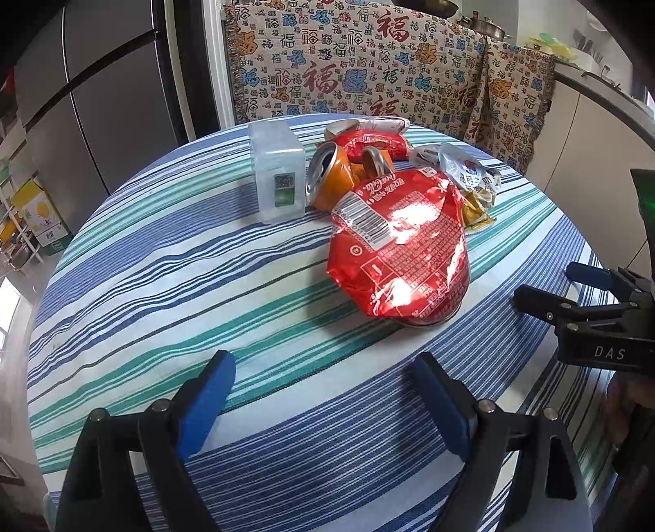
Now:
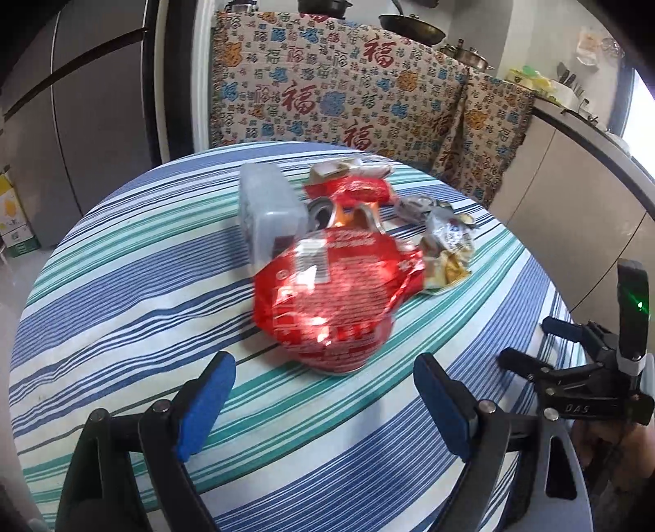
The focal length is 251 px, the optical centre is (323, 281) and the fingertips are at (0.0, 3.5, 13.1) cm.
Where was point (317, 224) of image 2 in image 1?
[322, 169]
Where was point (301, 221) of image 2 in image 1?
[300, 158]
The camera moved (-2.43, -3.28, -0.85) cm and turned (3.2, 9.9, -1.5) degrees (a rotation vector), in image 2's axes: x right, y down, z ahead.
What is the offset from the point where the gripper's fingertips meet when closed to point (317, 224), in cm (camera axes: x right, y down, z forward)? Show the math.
In image 1: (322, 169)
Lens distortion: too large to triangulate
Depth by eye ≈ 18.7 cm
Right of the camera = (x − centre x) × depth / focal length = (317 − 323) × 18.7 / 251 = -0.4 cm
Down from the camera = (y − centre y) × depth / focal length = (224 − 281) × 18.7 / 251 = -4.2 cm
From the fingertips = (right, down, depth) − fingertips = (-0.4, -4.2, 18.7) − (0.0, 3.5, 13.1) = (-0.4, -7.7, 5.6) cm
Is that point where the fingertips would close? no
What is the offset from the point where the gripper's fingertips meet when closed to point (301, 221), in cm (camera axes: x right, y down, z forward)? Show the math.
In image 1: (300, 158)
Lens distortion: too large to triangulate
Depth by eye ≈ 15.5 cm
Right of the camera = (x − centre x) × depth / focal length = (301 − 323) × 15.5 / 251 = -1.4 cm
Down from the camera = (y − centre y) × depth / focal length = (221 − 281) × 15.5 / 251 = -3.7 cm
From the fingertips = (right, down, depth) − fingertips = (-1.4, -3.7, 15.5) − (0.0, 3.5, 13.1) = (-1.4, -7.2, 2.4) cm
Is that point where the fingertips would close? no
